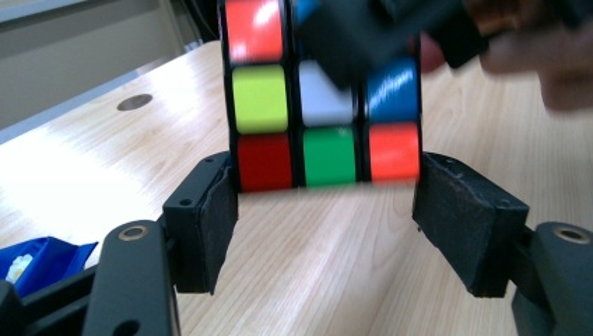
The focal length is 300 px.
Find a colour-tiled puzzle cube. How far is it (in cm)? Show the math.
Location: (319, 136)
Edge pixels: (226, 96), (420, 83)
Apparent size = sqrt((420 - 226)^2 + (96 - 83)^2) = 194 px
Physical size ≈ 6.3 cm
Distance from the camera = focal length * physical size / apparent size = 300 * 6.3 / 194 = 9.7 cm
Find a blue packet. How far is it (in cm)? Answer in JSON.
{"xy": [58, 261], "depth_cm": 17.1}
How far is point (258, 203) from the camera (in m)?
0.238
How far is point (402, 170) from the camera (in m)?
0.098
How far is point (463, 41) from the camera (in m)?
0.128
